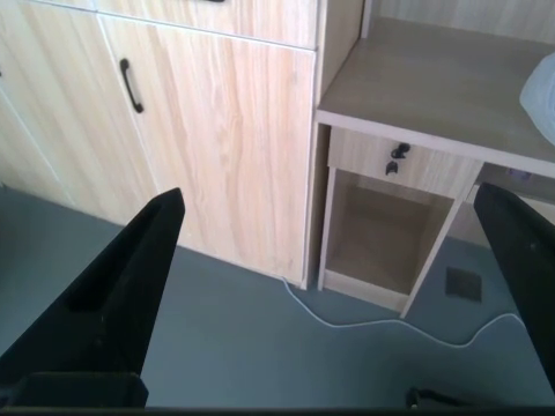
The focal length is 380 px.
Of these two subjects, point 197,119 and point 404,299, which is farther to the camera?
point 404,299

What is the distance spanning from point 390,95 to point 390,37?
0.763 ft

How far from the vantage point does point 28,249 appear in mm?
1274

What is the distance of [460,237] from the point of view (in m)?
1.29

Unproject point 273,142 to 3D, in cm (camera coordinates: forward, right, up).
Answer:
(80.2, -1.0, 13.6)

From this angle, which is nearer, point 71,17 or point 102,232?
point 71,17

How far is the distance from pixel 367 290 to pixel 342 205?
0.885ft

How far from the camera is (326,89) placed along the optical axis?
75.0cm

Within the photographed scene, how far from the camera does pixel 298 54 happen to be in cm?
65.5

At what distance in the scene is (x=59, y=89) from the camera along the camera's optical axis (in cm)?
92.0

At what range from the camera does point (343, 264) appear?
1.13 m

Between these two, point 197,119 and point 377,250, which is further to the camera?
point 377,250

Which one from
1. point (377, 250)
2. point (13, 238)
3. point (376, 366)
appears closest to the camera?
point (376, 366)

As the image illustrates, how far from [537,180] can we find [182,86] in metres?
0.72

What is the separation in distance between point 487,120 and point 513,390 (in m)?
0.76

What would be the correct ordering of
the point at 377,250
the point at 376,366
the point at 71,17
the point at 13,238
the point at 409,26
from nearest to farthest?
1. the point at 71,17
2. the point at 409,26
3. the point at 376,366
4. the point at 377,250
5. the point at 13,238

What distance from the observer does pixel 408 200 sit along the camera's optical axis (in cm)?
126.5

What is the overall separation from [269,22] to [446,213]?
539 mm

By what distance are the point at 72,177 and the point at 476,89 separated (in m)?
1.11

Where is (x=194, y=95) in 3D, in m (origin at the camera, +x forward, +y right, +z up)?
(0.787, -0.169, 0.229)

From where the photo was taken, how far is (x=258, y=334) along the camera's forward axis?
1102 millimetres

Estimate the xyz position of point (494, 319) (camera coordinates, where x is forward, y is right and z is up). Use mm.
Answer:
(1120, 651, -336)

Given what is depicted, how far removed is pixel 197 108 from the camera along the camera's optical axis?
0.81 metres
